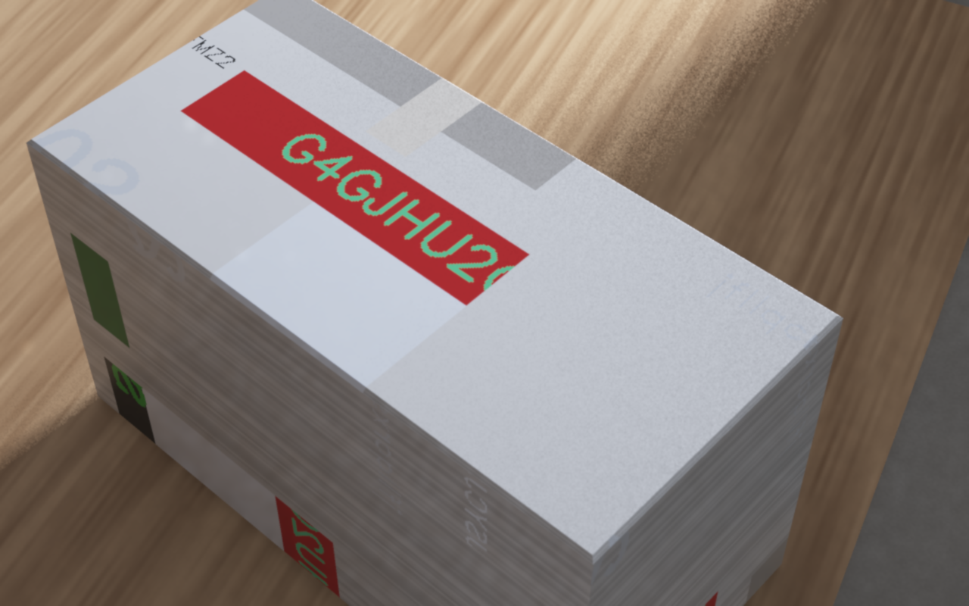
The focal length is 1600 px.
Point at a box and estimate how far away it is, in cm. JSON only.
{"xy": [427, 331], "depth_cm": 25.6}
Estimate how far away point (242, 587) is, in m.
0.310
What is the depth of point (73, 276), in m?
0.309
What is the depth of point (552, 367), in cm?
25.1
